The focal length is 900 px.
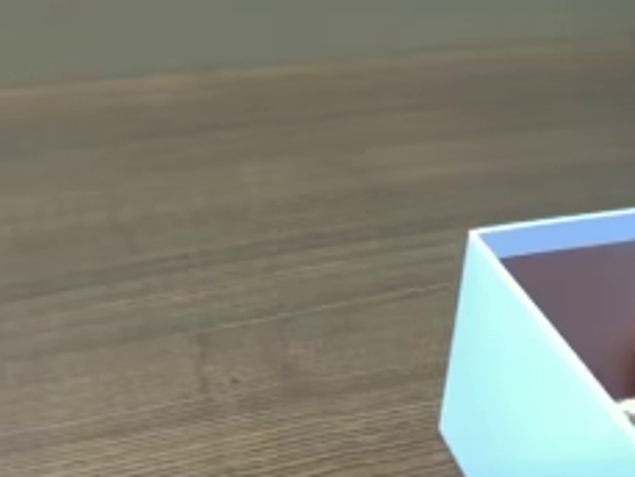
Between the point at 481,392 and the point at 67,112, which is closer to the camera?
the point at 481,392

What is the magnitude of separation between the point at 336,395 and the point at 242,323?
5.8cm

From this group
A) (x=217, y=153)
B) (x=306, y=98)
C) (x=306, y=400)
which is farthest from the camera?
(x=306, y=98)

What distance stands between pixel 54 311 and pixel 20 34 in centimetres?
25.3

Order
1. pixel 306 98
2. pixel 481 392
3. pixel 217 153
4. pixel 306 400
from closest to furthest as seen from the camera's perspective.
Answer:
pixel 481 392, pixel 306 400, pixel 217 153, pixel 306 98

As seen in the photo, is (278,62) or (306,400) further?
(278,62)

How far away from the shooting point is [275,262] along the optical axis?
1.428 feet

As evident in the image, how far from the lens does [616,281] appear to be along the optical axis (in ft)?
1.074

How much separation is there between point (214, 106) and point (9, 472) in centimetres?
30.5

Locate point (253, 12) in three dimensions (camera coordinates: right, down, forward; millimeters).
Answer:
(-44, -157, 611)

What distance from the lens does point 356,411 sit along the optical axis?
355mm

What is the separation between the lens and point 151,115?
22.06 inches

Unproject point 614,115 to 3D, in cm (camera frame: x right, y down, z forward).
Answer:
(19.4, -8.2, 59.3)

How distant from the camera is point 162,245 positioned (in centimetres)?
44.1

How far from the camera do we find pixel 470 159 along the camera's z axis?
0.531 m

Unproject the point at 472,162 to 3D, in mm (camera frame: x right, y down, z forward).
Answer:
(90, -45, 528)

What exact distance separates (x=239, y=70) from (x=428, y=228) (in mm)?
220

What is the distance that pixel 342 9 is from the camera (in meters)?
0.629

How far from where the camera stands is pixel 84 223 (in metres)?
0.454

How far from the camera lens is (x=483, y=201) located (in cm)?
49.3

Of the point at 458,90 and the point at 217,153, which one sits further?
the point at 458,90

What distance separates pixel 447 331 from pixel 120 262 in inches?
6.13

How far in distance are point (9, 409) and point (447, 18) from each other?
1.448 feet
